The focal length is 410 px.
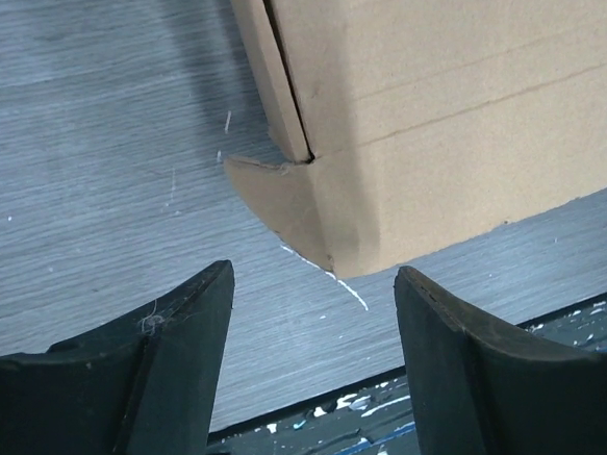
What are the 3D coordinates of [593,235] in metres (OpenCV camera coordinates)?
(0.218, 0.006, 0.296)

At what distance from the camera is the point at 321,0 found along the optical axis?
0.12m

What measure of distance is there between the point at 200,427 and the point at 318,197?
8.2cm

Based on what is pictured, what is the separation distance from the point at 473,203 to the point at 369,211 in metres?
0.05

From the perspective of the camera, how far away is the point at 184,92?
0.18 m

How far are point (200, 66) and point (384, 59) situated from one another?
0.289ft

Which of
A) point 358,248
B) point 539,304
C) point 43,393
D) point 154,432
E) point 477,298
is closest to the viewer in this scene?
point 43,393

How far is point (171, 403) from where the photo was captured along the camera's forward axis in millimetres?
90

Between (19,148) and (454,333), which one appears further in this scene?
(19,148)

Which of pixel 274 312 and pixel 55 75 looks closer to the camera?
pixel 55 75

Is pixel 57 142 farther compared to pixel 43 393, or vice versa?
pixel 57 142

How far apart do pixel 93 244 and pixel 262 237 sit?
0.277 ft

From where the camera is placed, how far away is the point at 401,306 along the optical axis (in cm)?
13.5

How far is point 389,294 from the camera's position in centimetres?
26.7

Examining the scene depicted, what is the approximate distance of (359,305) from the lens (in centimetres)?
26.5

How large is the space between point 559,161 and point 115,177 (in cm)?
19.8

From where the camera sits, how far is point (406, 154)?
0.489 ft

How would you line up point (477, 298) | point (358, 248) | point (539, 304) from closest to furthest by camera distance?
point (358, 248), point (477, 298), point (539, 304)

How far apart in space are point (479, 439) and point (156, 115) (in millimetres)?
173

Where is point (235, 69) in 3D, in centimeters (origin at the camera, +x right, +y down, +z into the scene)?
(-3.1, -7.2, 18.4)

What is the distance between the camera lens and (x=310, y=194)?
0.487ft

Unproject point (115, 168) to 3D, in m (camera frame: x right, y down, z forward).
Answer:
(-0.087, -0.027, 0.190)

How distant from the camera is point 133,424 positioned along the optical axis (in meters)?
0.07
